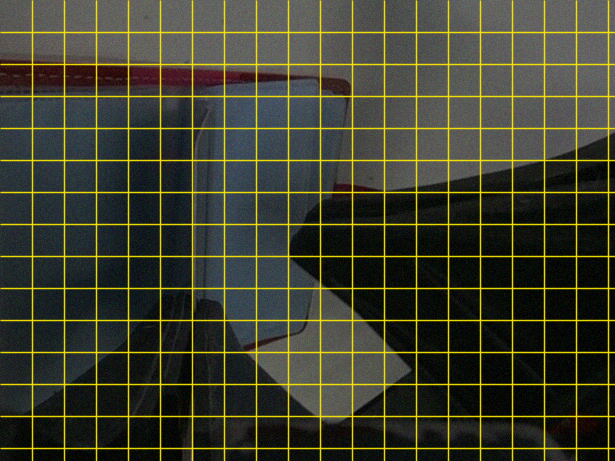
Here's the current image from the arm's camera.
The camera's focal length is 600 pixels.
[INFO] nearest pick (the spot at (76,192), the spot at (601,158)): The spot at (76,192)
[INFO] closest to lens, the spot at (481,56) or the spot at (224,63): The spot at (224,63)
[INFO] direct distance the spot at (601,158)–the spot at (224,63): 4.2 inches
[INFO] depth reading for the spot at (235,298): 8.1 inches
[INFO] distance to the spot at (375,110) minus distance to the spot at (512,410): 3.3 inches
